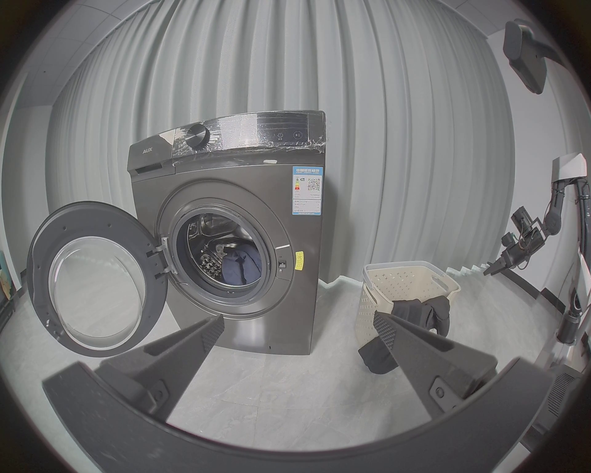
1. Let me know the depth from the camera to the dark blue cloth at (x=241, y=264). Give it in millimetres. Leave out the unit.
682
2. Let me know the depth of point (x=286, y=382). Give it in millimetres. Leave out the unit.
475
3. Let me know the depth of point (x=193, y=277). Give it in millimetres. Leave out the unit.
487
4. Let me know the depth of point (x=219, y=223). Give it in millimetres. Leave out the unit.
713
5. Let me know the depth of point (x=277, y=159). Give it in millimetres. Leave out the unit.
331
